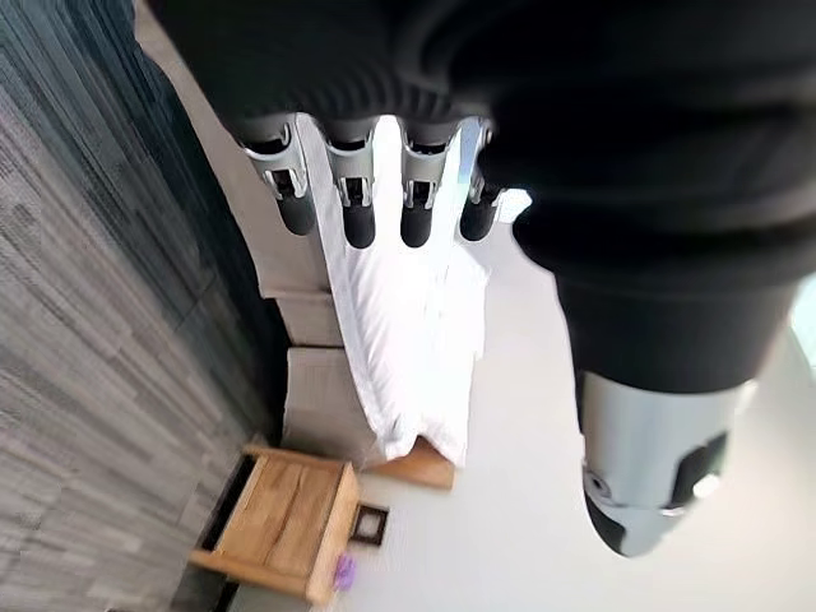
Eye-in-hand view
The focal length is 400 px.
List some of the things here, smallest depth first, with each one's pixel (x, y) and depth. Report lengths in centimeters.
1. bed with white bedding: [388, 335], 89.5 cm
2. wooden nightstand: [288, 528], 112.4 cm
3. purple flower: [344, 574], 121.2 cm
4. dark picture frame: [361, 533], 130.4 cm

